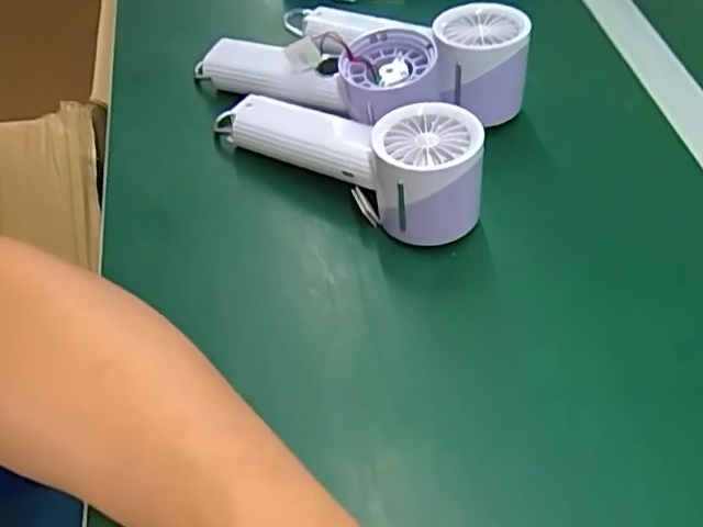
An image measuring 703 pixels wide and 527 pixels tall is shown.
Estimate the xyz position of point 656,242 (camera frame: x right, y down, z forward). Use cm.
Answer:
(20.2, -1.4, 42.8)

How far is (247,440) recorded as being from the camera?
0.252 metres

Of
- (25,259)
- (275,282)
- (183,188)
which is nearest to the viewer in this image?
(25,259)

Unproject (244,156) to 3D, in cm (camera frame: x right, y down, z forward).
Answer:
(-7.4, -7.4, 44.6)

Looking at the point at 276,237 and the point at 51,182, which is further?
the point at 51,182

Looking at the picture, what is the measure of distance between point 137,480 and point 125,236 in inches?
7.88

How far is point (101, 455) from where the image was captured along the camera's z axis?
266 mm

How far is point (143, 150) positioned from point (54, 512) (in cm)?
82.2

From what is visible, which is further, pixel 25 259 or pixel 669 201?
pixel 669 201

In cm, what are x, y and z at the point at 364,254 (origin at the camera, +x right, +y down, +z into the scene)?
(0.8, -0.6, 39.6)

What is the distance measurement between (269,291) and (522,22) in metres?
0.235

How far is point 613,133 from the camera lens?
1.523 ft

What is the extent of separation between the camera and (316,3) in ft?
1.651

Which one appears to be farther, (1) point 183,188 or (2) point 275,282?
(1) point 183,188

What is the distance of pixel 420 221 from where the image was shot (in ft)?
1.222

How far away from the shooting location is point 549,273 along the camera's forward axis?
0.414 metres

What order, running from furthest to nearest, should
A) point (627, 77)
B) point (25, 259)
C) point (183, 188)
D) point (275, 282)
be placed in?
point (627, 77) > point (183, 188) > point (275, 282) > point (25, 259)

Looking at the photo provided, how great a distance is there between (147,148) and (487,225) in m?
0.242

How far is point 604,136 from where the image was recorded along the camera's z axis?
1.520 feet

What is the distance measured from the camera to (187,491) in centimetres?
24.5

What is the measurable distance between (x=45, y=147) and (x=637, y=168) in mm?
430

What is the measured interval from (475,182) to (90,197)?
0.948 ft

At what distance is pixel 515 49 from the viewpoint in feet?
1.331
